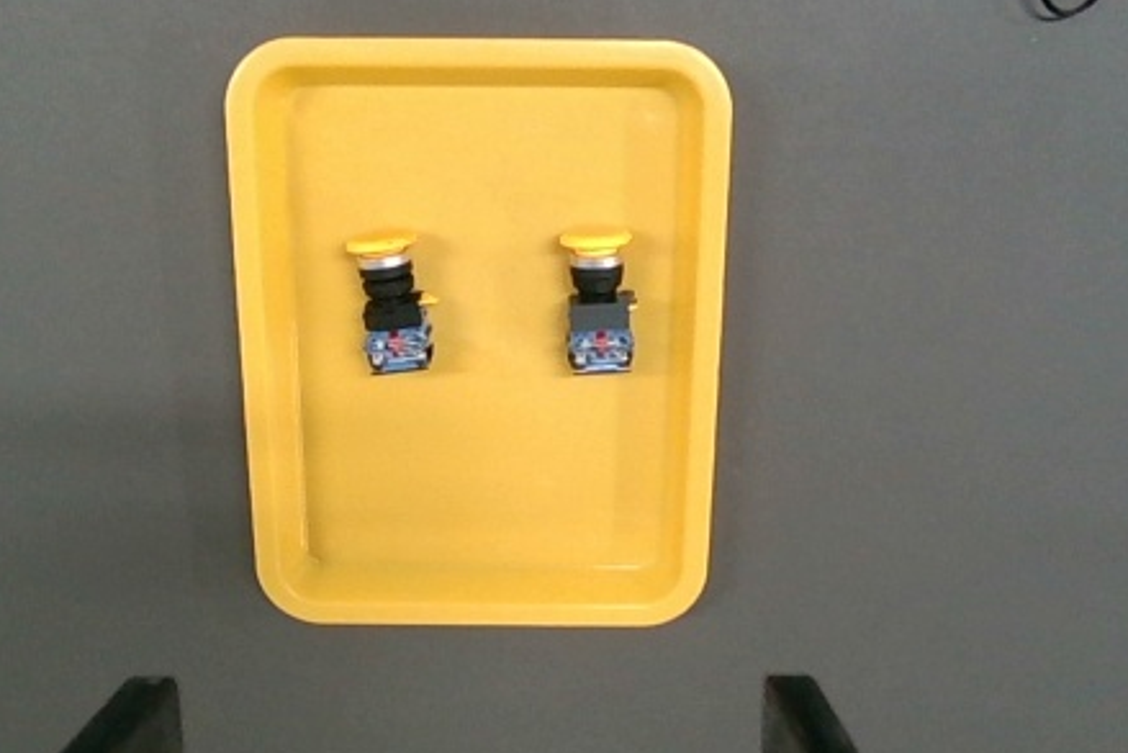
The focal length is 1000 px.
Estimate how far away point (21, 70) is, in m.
0.547
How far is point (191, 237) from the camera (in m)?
0.569
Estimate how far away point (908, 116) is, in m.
0.544
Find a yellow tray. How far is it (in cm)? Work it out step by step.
Pixel: (486, 487)
Opposite edges: (472, 624), (478, 43)
Size in pixels = sqrt((478 - 472)**2 + (624 - 43)**2) = 581 px
Actual size ~ 33.3 cm
Distance from the camera = focal length * actual size / size in pixels = 1000 * 33.3 / 581 = 57.3 cm
